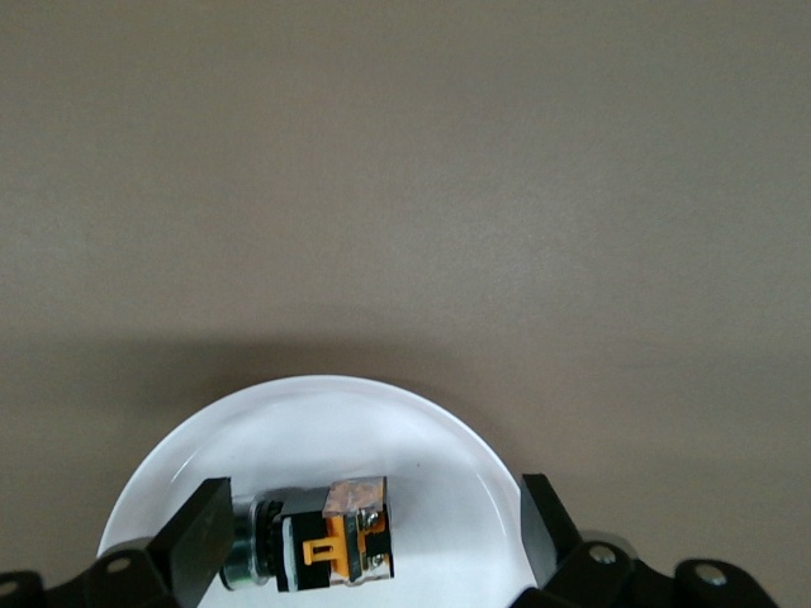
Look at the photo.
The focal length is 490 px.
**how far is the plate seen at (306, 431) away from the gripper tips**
2.3 inches

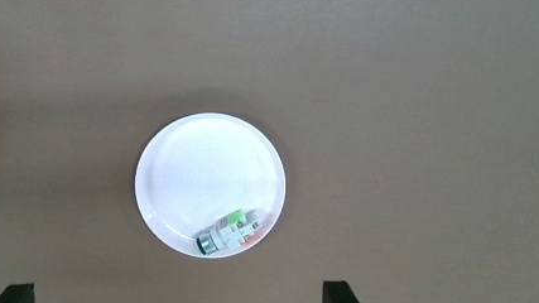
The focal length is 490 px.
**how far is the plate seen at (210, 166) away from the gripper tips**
17.6 inches

